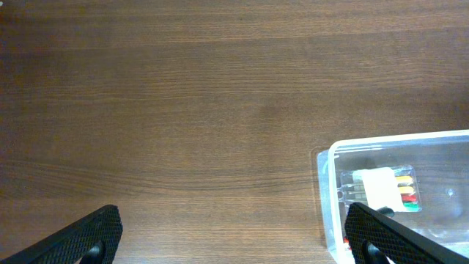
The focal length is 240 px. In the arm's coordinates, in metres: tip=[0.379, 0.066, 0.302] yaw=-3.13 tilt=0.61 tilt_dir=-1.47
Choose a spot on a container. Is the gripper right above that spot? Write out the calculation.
Container: pixel (362, 163)
Where the gripper would land: (246, 180)
Offset right in the picture: about 0.194 m
Offset up in the picture: about 0.030 m
Picture right, in the arm's axes = (cos(yaw), sin(yaw)) = (cos(-3.13), sin(-3.13)) = (-1.000, -0.012)
Picture up, in the arm's axes = (-sin(yaw), cos(yaw)) = (0.012, -1.000)
Move = offset right * picture right + offset up * picture up = 0.194 * (-1.000, -0.012) + 0.030 * (0.012, -1.000) = (-0.194, -0.032) m
Goal = tip + move = (0.379, 0.066) + (-0.194, -0.032) = (0.185, 0.034) m
Length of the move = sqrt((-0.194)^2 + (-0.032)^2) = 0.197 m
Lined up (within 0.02 m)? 0.197 >= 0.02, so no
